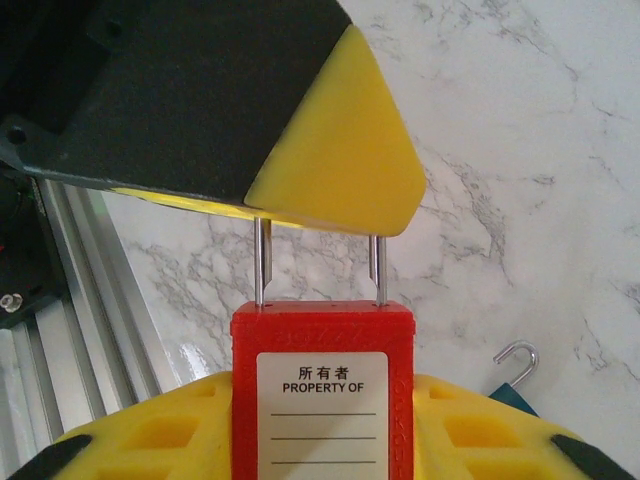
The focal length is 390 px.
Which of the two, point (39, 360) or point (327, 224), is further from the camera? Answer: point (39, 360)
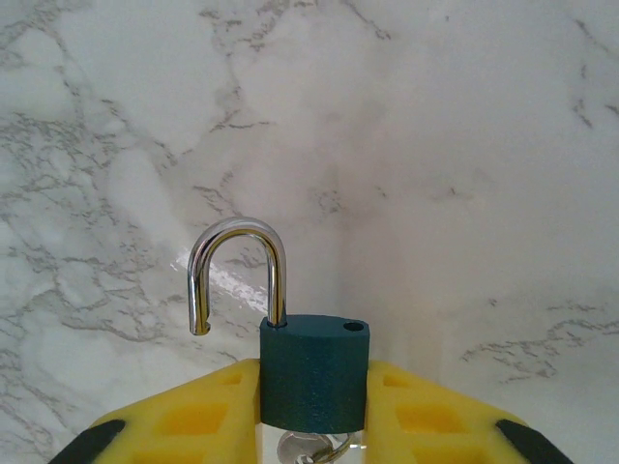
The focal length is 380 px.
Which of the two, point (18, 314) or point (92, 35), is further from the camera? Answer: point (18, 314)
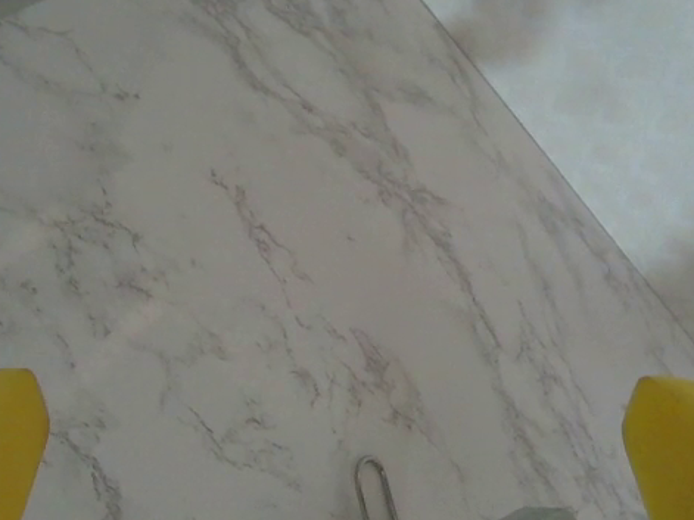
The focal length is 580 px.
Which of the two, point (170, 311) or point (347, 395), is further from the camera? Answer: point (347, 395)
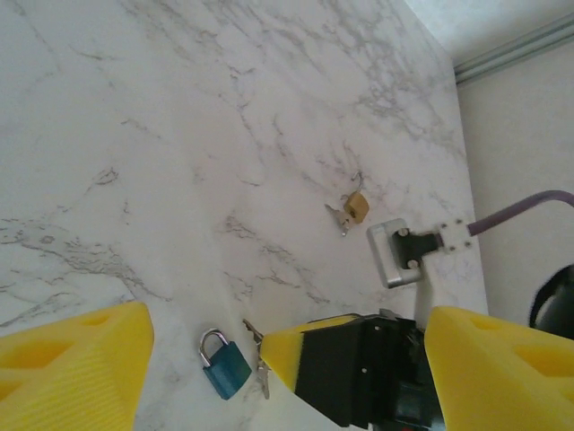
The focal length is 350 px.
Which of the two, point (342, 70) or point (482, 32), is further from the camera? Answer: point (482, 32)
